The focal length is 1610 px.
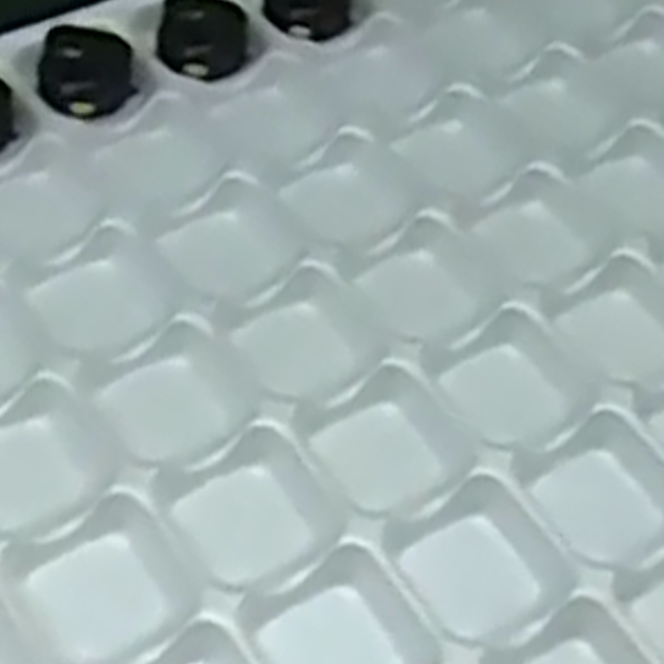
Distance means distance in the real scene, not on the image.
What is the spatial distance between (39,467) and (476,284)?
0.485 feet

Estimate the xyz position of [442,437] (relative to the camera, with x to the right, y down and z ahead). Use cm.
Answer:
(3.1, 2.9, 45.5)

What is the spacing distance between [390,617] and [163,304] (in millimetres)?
120

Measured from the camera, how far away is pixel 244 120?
526 millimetres

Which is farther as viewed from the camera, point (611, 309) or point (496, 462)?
point (611, 309)

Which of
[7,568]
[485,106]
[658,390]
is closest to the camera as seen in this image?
[7,568]

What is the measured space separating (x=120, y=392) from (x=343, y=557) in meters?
0.082

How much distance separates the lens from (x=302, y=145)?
525 millimetres

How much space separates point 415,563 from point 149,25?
0.718 feet

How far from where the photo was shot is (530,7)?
581mm

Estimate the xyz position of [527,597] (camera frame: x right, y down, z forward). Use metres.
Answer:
(0.051, 0.069, 0.433)

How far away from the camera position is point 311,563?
422 millimetres

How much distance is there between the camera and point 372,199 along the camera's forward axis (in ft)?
1.686

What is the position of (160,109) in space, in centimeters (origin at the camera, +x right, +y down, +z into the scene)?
(-5.6, -7.3, 52.3)

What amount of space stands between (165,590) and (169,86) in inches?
7.32

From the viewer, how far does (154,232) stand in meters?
0.492

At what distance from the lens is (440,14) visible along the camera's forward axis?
1.844 ft

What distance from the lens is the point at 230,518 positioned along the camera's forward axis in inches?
17.24

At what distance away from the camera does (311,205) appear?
505 mm

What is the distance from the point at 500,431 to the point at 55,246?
146 mm

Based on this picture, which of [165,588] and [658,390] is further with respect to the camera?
[658,390]

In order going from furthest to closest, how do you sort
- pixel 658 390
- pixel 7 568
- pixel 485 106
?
pixel 485 106 > pixel 658 390 > pixel 7 568
